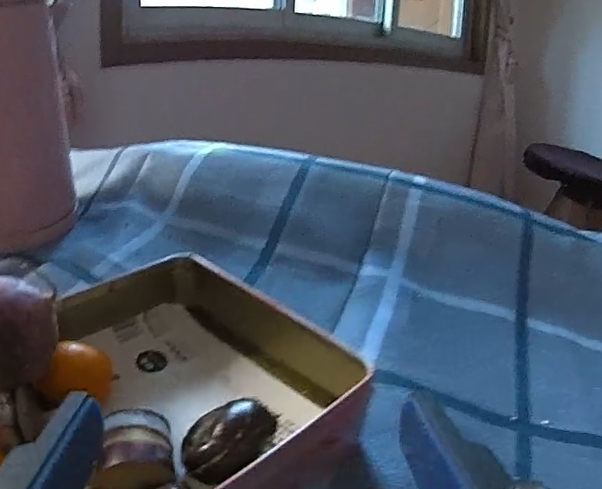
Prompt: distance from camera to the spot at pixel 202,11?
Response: 47.9 inches

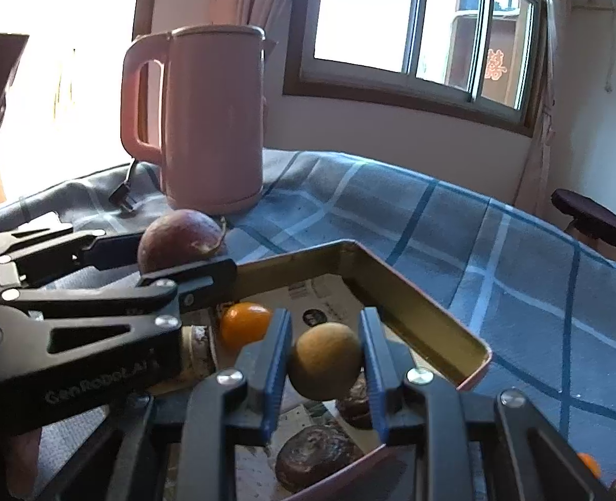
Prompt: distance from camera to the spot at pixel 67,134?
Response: 32.1 inches

